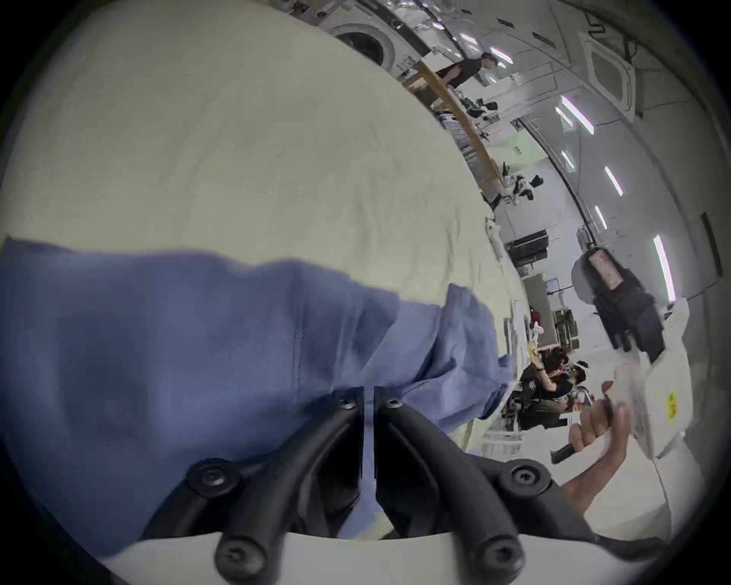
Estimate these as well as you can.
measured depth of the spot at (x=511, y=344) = 481 mm
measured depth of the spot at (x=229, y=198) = 95 mm
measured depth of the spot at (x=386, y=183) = 221 mm
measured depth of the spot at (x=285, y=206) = 122 mm
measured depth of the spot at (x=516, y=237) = 3928 mm
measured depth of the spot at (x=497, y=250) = 606 mm
